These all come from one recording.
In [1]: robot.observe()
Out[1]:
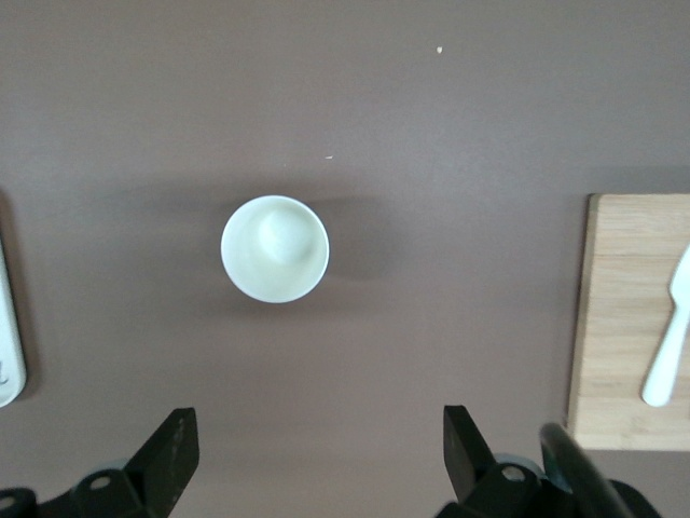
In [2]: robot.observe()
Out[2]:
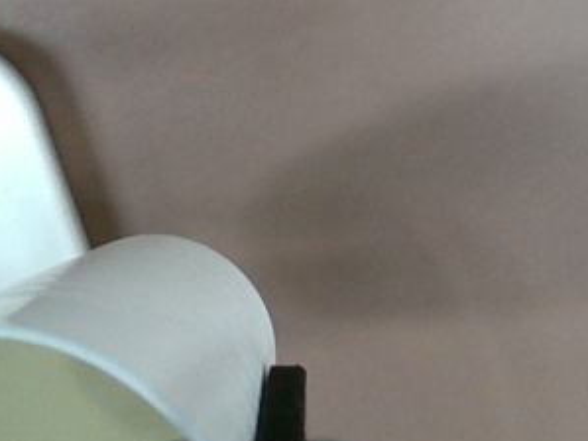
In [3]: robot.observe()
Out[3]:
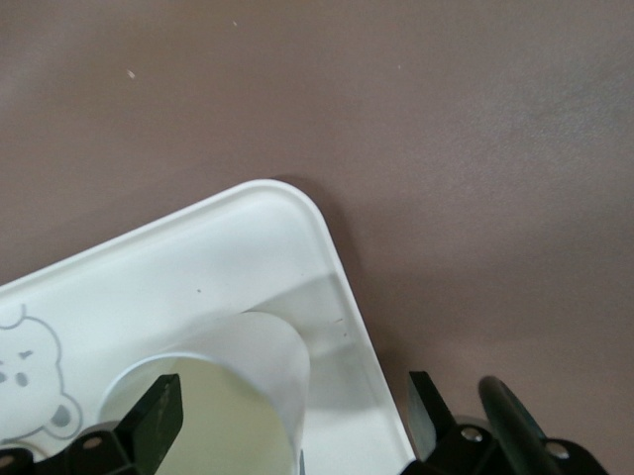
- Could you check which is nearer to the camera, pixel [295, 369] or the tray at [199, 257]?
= pixel [295, 369]
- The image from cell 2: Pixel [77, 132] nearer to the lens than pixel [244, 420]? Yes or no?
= No
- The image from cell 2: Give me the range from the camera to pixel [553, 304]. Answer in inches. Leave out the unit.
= 9.7
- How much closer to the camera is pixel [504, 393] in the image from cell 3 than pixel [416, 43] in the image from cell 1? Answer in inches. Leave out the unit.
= 8.9
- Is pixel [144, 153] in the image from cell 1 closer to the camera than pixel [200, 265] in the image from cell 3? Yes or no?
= No
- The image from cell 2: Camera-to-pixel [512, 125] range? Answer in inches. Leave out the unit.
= 9.0
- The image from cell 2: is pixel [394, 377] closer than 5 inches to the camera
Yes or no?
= No
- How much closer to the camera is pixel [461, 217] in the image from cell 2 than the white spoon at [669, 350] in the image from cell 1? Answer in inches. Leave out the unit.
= 5.0
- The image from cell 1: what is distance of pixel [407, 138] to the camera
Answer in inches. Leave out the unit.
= 14.1
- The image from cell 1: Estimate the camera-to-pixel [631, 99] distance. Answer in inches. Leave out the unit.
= 13.7
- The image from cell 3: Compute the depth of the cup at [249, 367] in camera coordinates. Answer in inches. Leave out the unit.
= 5.7
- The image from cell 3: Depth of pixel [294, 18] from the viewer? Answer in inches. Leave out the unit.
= 7.6
